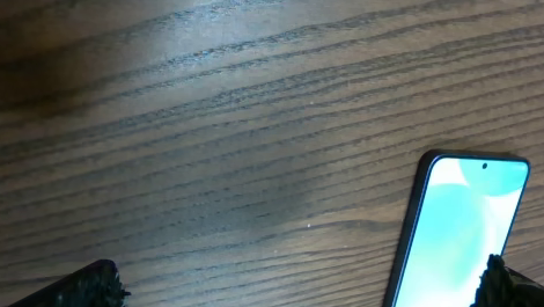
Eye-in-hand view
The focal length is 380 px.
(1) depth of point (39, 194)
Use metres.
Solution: 0.14
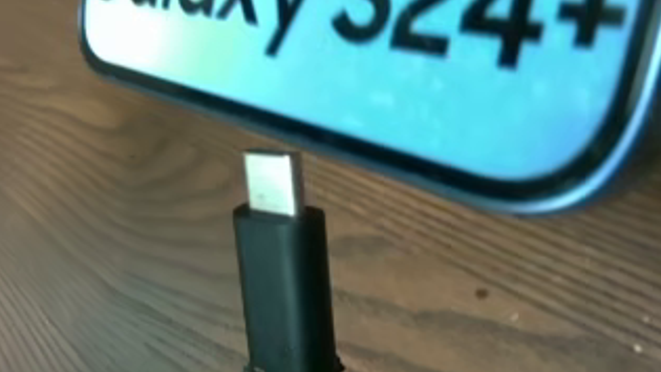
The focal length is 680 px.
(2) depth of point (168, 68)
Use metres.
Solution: 0.08
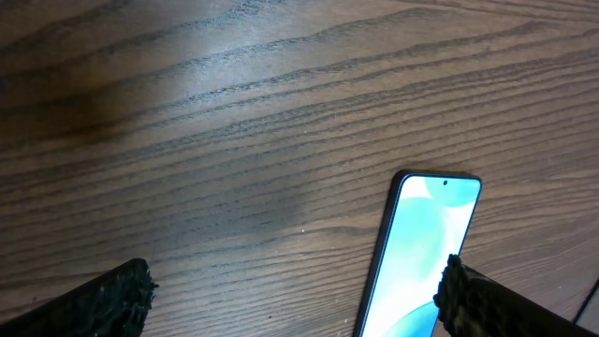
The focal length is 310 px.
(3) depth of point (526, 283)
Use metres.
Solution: 0.30
